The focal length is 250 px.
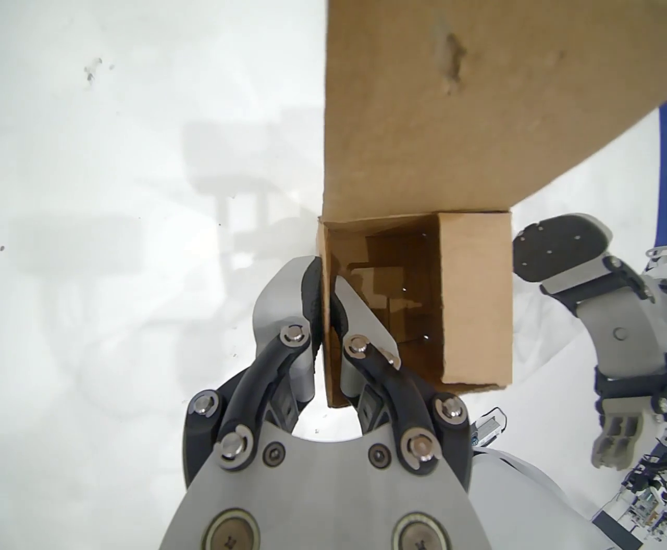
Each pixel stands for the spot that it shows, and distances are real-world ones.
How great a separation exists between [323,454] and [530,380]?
0.412m

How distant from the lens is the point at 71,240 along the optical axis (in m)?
0.140

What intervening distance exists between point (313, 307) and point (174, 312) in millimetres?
118

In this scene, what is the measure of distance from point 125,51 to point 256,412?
0.641 feet

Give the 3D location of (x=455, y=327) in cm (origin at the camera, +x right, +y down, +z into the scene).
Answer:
(5.3, 1.9, 10.1)

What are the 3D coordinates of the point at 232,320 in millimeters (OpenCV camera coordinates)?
(-69, 29, 184)

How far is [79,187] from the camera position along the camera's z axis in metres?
0.135

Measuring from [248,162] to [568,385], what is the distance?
573 millimetres

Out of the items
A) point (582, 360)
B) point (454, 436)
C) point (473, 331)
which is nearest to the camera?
point (454, 436)

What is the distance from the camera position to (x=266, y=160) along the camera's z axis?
0.163 metres

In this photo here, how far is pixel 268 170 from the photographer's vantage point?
0.165 m

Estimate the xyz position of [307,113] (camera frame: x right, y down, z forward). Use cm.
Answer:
(-1.2, -11.2, 16.2)

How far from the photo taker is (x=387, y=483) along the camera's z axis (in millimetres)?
52

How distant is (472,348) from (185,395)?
19.9cm

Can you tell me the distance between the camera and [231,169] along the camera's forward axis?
158mm

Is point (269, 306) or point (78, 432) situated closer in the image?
point (269, 306)

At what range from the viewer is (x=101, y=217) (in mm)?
143

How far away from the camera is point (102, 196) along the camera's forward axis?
5.51 inches

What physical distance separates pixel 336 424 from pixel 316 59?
0.298m

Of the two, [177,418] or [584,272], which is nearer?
[584,272]

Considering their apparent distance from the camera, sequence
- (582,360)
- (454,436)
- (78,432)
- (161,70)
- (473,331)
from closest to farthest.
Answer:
(454,436), (473,331), (161,70), (78,432), (582,360)

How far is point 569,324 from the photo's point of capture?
0.329 m

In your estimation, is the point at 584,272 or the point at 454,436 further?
the point at 584,272
